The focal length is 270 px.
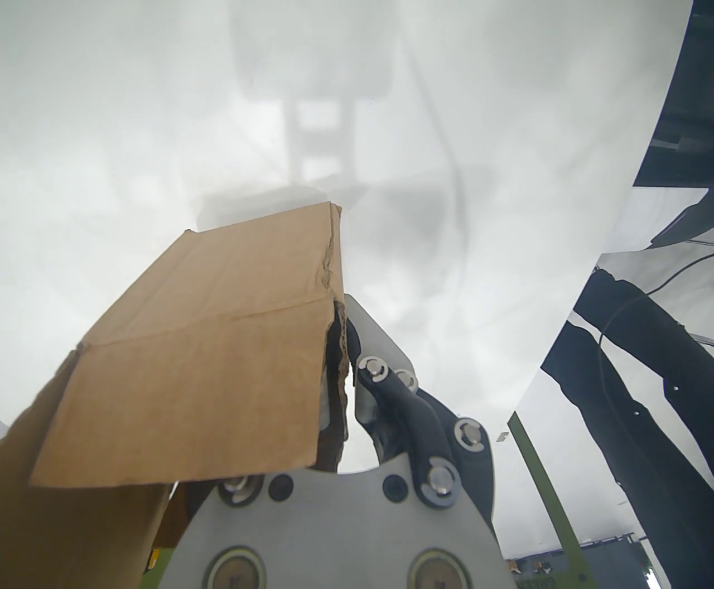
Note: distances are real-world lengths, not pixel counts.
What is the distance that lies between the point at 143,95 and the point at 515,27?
6.60 inches

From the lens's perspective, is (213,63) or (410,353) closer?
(213,63)

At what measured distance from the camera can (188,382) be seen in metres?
0.064

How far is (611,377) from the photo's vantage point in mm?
636

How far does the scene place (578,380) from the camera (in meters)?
0.704

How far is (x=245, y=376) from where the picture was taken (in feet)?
0.211

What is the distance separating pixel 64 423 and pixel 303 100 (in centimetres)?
14.4

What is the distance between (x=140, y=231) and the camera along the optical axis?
0.150 m

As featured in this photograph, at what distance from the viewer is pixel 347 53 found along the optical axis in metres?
0.109

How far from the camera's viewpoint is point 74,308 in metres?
0.179

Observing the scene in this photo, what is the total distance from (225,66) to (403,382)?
0.147 metres

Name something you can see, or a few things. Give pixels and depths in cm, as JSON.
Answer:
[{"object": "brown cardboard carton", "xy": [212, 363], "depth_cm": 6.7}]

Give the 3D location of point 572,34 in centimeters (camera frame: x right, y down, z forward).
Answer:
(10.5, -12.0, 10.5)

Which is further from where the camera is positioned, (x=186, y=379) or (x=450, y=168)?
(x=450, y=168)

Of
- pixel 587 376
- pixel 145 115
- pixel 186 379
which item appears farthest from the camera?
pixel 587 376

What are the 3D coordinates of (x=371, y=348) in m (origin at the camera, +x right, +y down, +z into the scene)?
(0.011, 0.018, 0.099)

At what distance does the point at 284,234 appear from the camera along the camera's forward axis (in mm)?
114

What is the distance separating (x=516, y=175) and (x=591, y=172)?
4.7cm
